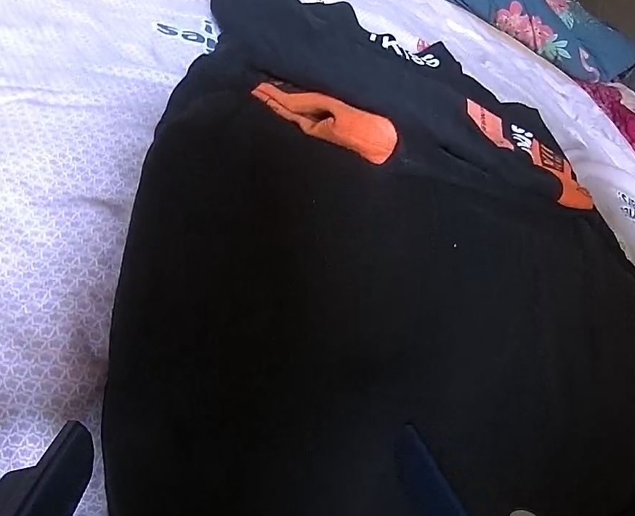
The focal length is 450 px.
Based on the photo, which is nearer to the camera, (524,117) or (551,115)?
(524,117)

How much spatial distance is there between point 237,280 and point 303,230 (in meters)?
0.039

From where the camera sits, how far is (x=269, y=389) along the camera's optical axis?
138 millimetres

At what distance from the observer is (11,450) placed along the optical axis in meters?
0.099

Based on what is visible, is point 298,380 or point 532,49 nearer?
point 298,380

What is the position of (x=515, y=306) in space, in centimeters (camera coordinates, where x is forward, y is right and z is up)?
(22.3, 10.7, -2.3)

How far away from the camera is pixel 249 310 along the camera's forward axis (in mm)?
147

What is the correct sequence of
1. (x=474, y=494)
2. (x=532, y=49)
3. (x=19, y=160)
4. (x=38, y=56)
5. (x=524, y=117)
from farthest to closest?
(x=532, y=49) > (x=524, y=117) > (x=38, y=56) > (x=19, y=160) > (x=474, y=494)

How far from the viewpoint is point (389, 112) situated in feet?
0.927

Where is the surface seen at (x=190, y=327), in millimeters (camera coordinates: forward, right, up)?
(135, -39, -21)

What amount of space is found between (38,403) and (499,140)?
0.383 m

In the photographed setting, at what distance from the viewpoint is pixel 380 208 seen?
21.3cm

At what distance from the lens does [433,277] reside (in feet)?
0.659

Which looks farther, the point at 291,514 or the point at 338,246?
the point at 338,246

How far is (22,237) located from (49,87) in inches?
4.02

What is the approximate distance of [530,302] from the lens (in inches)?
9.18

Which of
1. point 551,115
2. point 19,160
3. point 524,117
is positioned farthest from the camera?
point 551,115

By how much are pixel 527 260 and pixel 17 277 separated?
267 mm

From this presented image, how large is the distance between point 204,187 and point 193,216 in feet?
0.050

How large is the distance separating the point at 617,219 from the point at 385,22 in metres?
0.370

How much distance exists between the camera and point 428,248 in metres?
0.213

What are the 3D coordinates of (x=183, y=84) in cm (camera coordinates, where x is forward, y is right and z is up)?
(21.5, -6.6, 9.2)

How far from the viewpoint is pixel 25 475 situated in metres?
0.071
